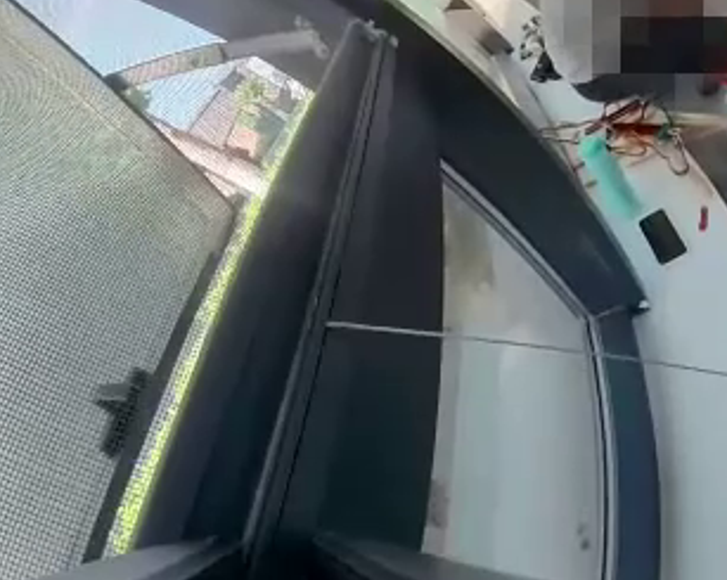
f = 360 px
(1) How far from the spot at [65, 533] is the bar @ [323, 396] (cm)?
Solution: 40.3
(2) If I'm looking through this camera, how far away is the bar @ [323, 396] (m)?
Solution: 0.117
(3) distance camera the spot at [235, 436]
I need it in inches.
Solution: 3.8
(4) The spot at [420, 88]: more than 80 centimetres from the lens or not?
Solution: No.
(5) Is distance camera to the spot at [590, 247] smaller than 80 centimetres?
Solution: Yes.
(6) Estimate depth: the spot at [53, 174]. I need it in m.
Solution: 0.358
